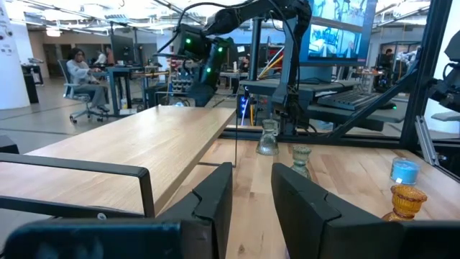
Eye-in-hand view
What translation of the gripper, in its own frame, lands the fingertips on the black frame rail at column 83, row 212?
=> left: 4.8 inches, down: 2.4 inches and forward: 1.8 inches
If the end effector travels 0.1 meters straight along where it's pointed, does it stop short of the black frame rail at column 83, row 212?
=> no
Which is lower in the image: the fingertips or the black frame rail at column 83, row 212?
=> the black frame rail at column 83, row 212
